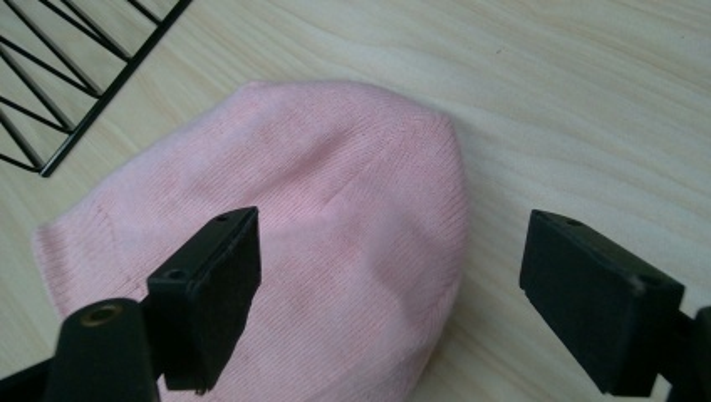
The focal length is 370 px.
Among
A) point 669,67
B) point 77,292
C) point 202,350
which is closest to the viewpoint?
point 202,350

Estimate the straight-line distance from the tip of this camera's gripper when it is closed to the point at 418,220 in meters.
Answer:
0.032

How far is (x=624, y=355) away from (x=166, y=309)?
82 millimetres

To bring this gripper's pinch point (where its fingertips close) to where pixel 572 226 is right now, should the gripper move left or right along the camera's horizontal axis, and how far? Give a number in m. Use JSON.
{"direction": "right", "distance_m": 0.042}

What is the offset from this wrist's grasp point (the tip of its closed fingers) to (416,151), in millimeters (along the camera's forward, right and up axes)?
(32, 16, 26)

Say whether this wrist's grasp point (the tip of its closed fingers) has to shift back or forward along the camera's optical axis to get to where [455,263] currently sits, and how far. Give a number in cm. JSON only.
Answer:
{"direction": "forward", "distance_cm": 1.9}

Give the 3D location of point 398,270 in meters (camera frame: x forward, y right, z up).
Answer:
(0.138, 0.016, -0.026)

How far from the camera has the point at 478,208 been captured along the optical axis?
6.62 inches

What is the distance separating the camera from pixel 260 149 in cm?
16.1

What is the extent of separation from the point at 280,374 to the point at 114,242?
10.8cm

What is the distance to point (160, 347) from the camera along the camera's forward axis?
0.066m

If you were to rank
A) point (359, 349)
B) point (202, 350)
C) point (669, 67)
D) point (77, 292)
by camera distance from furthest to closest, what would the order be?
point (77, 292), point (669, 67), point (359, 349), point (202, 350)

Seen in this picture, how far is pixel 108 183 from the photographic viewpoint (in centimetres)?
19.1

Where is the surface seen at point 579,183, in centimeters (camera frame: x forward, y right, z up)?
(15.9, 9.8, 0.8)

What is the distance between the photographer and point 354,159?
0.154 meters

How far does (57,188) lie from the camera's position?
0.239 metres

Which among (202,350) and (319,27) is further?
(319,27)

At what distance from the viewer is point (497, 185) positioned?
6.61 inches

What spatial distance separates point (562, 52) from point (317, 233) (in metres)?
0.142

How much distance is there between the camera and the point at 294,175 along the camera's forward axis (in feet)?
0.538

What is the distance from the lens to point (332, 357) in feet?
0.465

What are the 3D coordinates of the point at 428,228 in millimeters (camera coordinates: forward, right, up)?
(138, 28, -11)

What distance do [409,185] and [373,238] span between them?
0.085 ft

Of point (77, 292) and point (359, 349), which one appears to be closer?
point (359, 349)

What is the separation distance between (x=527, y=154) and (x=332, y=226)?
0.095m

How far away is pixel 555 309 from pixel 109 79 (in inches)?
11.33

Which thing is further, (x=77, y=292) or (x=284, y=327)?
(x=77, y=292)
